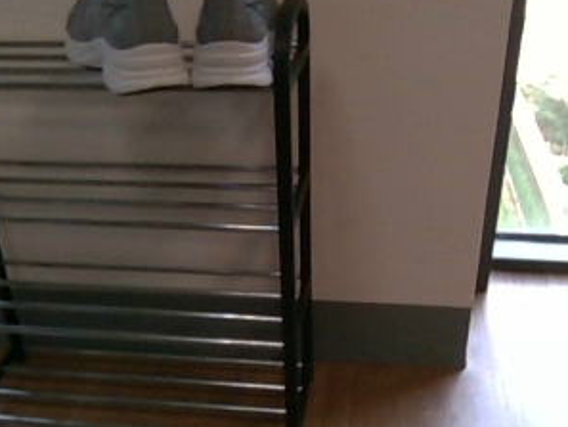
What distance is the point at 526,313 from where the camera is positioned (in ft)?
4.31

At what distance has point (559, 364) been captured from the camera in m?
1.18

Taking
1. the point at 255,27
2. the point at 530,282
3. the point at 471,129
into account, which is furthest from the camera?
the point at 530,282

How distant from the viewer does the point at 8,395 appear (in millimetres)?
1100

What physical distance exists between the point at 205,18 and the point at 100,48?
0.11 m

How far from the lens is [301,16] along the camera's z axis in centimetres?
83.9

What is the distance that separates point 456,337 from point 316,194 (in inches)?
12.43

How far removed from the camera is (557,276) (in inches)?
56.36

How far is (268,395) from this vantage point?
110.8cm

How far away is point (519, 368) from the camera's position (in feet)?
3.83

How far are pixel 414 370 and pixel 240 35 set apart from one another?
0.62 metres

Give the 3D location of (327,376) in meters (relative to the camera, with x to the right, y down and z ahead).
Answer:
(0.068, 0.251, 1.155)

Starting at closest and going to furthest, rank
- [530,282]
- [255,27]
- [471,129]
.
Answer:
[255,27]
[471,129]
[530,282]

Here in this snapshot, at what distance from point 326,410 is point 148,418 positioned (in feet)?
0.84

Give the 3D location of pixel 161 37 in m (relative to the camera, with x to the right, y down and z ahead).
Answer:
(-0.122, -0.173, 0.788)

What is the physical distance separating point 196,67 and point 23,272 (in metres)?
0.58

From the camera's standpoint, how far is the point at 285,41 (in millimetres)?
766

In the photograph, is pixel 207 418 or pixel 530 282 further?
pixel 530 282

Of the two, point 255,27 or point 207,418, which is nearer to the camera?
point 255,27

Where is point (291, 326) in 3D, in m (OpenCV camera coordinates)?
(0.010, 0.142, 0.950)

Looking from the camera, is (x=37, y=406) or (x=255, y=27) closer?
(x=255, y=27)

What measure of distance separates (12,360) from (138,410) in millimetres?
251

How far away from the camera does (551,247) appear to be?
1.46m
